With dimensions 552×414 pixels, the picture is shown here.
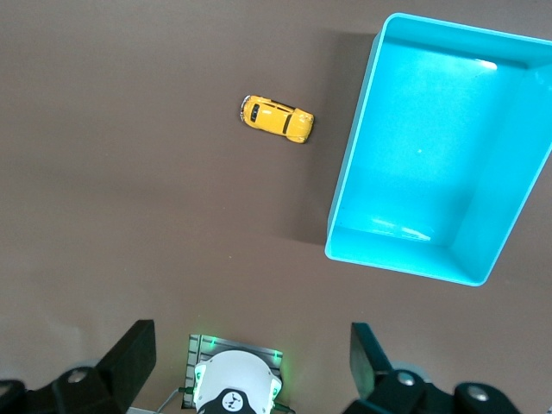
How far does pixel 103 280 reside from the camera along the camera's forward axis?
0.661m

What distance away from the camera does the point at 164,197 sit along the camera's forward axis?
58.4cm

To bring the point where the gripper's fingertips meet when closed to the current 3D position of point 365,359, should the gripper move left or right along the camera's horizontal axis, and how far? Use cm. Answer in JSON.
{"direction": "right", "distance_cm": 4.3}

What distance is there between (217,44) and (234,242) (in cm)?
32.6

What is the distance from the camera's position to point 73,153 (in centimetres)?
56.5

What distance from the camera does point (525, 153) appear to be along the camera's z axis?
422 mm

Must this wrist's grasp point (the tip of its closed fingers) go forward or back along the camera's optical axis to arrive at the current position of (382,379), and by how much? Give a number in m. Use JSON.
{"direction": "back", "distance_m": 0.055}

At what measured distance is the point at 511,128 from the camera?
45.9cm

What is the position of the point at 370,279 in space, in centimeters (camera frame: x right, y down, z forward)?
(17.0, 13.2, 61.4)

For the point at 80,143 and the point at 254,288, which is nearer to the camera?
the point at 80,143

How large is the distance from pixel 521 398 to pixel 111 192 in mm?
913

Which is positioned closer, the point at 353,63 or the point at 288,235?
the point at 353,63

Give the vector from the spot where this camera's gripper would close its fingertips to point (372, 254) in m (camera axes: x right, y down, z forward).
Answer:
(0.154, 0.011, 0.342)

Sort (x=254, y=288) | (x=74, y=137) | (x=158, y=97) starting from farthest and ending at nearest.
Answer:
(x=254, y=288), (x=74, y=137), (x=158, y=97)

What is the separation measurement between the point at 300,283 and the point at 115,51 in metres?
0.493

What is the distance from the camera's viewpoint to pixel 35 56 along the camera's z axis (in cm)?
51.0

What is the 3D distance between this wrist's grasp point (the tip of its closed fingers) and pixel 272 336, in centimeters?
55.7

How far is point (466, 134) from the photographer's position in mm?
503

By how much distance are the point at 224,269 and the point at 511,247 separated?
1.666 ft

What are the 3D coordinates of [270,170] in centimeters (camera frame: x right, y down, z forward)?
(-1.3, -6.3, 55.2)

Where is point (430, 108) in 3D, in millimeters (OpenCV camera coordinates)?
(228, -149, 494)

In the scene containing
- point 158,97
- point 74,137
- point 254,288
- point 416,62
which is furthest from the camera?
point 254,288

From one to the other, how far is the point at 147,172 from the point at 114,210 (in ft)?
0.344

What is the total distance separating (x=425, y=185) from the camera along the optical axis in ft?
1.764

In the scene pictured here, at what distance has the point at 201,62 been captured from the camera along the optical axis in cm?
49.7

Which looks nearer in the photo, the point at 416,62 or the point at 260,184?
the point at 416,62

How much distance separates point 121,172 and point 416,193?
498 millimetres
